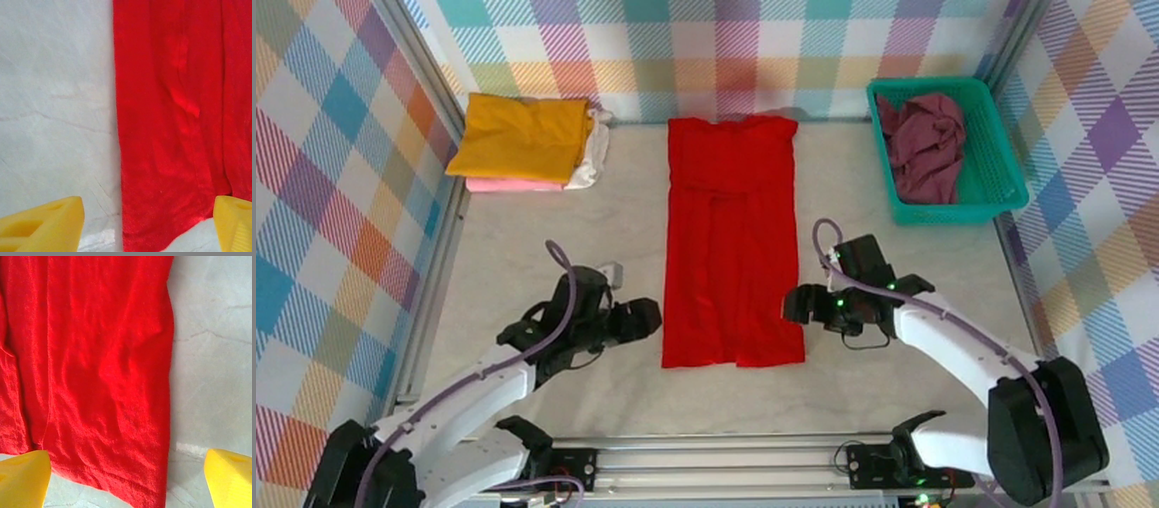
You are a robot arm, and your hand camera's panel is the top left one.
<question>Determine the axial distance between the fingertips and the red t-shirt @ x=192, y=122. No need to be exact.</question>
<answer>0.13m.</answer>
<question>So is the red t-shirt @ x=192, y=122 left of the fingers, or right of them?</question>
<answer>Right.</answer>
